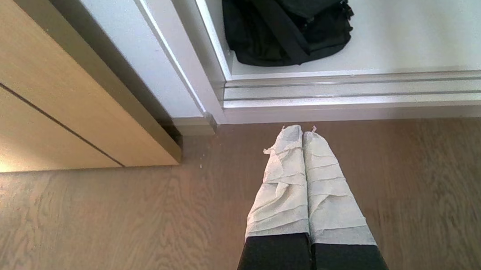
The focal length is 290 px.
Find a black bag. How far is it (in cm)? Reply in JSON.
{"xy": [286, 19], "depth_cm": 70.8}
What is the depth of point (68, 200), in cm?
77.9
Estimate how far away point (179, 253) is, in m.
0.698
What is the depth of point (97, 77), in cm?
45.5
